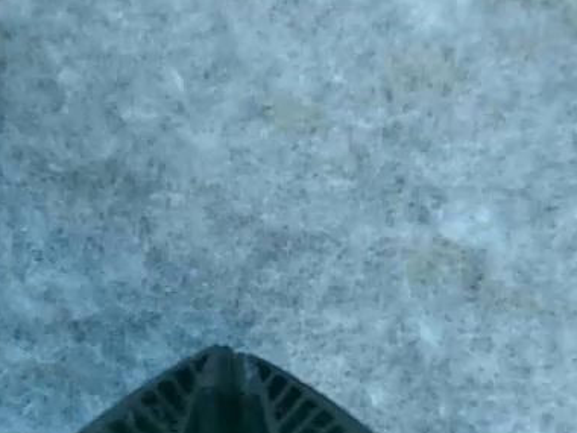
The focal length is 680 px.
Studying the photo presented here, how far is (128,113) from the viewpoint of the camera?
0.142 m

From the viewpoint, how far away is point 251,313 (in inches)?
5.26

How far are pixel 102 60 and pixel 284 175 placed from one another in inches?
1.80

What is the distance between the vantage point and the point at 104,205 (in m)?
0.139

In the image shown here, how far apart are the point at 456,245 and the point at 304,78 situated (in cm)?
4.5

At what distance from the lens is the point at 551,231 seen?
0.132 metres

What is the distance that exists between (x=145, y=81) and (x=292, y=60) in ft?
0.101

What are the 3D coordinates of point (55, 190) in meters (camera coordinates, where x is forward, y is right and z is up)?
(0.141, -0.048, 0.005)

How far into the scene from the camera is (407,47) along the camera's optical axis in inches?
5.48

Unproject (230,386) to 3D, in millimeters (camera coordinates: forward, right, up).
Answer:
(114, -10, -29)

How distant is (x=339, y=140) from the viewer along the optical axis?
13.7cm

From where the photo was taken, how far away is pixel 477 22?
5.48 inches

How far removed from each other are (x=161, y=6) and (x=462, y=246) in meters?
0.079

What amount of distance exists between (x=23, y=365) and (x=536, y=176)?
10.8cm

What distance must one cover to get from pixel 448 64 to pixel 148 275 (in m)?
0.073

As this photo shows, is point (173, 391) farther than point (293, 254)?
No

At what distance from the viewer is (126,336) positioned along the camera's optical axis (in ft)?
0.443

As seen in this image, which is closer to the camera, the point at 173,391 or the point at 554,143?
the point at 173,391

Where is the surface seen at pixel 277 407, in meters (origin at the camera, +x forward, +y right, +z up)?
(0.108, -0.002, -0.030)

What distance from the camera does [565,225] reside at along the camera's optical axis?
13.2 cm
